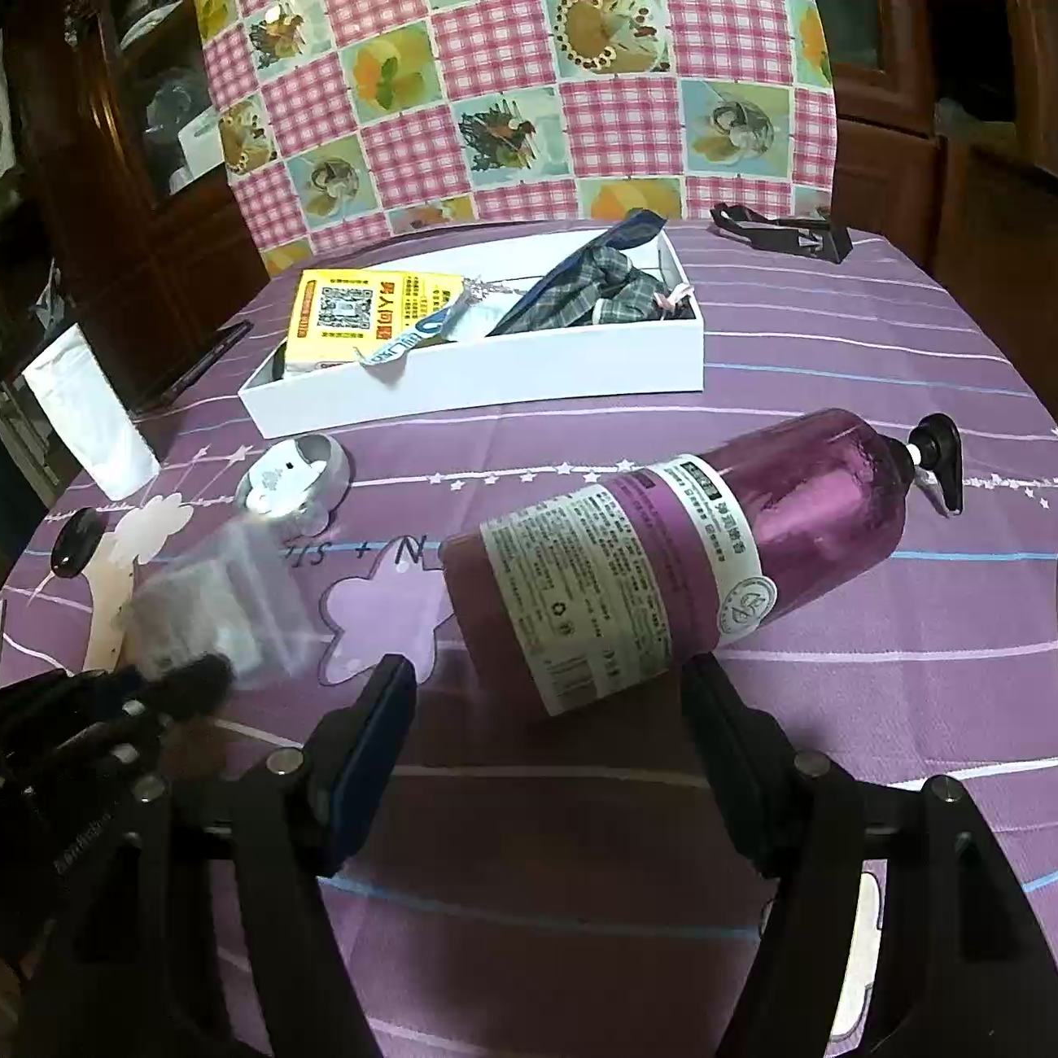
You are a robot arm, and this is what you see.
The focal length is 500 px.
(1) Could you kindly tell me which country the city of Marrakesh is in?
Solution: Morocco
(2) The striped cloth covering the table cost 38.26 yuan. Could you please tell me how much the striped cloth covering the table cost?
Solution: 38.26 yuan
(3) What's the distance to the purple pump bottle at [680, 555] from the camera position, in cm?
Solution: 11.2 cm.
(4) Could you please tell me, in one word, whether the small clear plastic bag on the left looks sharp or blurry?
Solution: Blurry
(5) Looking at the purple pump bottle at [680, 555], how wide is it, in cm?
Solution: 5.1 cm.
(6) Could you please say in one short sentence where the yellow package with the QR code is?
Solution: The yellow package is in the open white box.
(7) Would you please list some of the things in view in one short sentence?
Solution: There is a pump bottle, an open white box, a yellow package, a clear plastic bag, a tablecloth and black gripper fingers.
